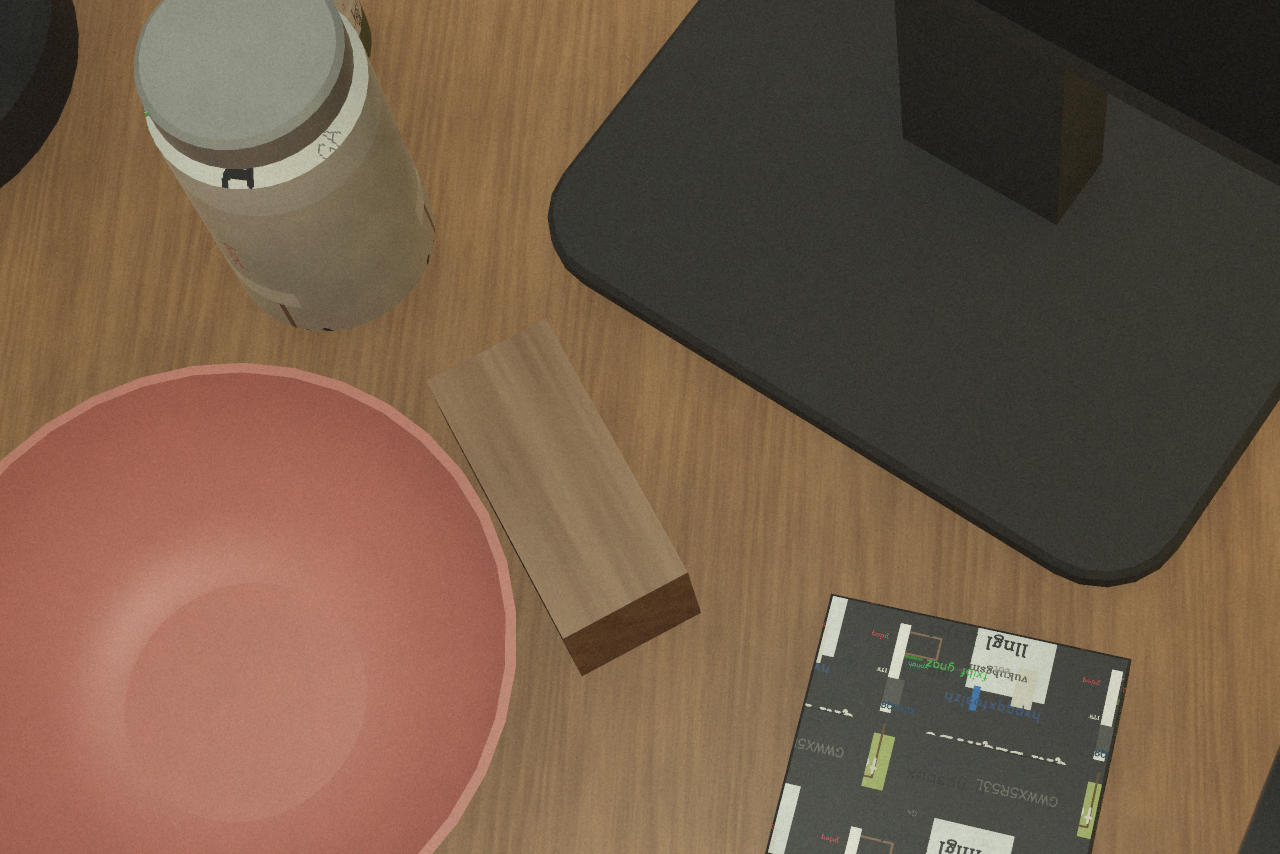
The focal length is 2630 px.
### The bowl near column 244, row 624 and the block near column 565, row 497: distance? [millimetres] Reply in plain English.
Best guess: 108 mm.

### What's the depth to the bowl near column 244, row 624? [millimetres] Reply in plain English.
Close to 777 mm.

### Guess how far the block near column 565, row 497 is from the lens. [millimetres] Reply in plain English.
Roughly 745 mm.

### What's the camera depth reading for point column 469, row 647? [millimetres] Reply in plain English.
Estimated at 746 mm.

